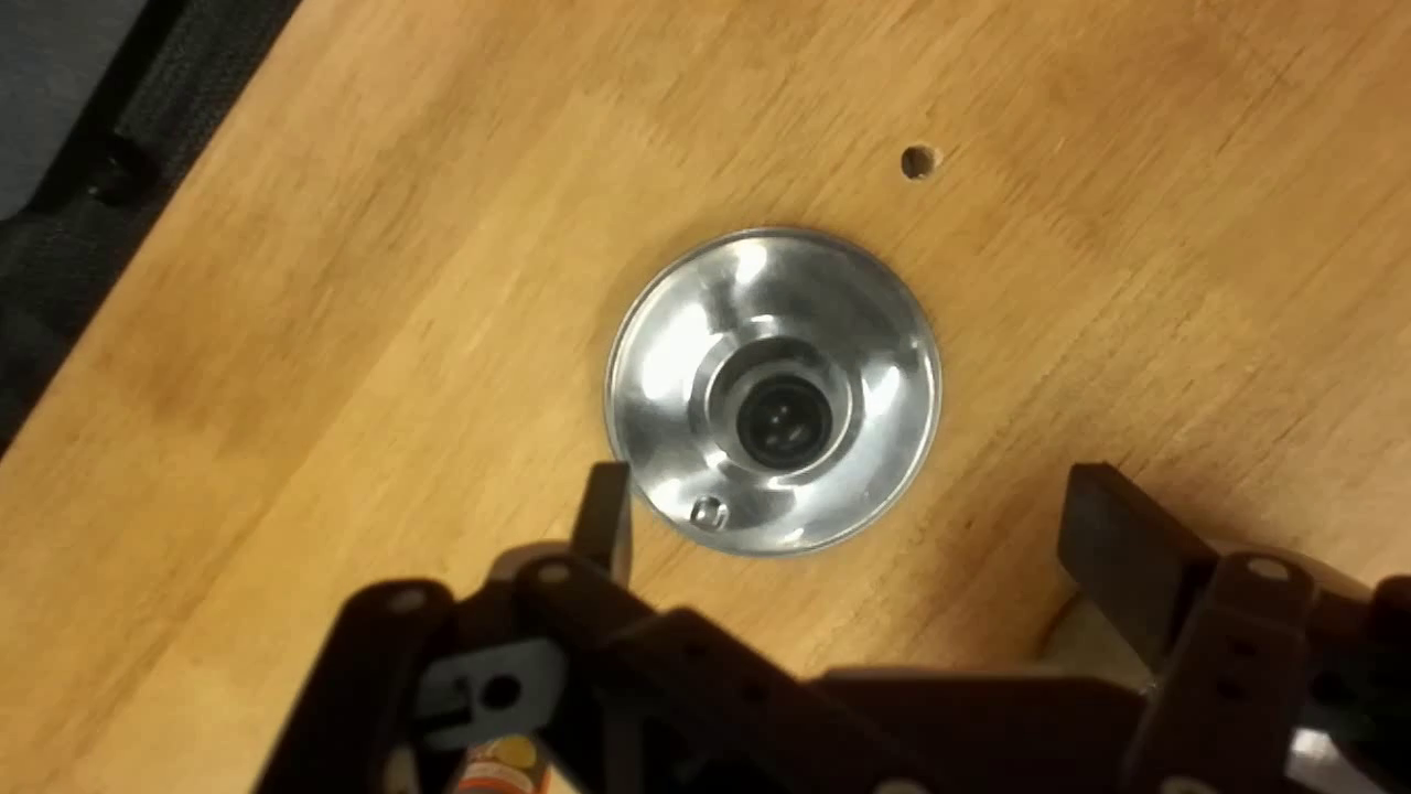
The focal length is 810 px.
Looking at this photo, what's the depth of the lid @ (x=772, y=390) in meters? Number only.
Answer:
0.208
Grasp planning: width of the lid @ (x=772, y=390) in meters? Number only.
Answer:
0.094
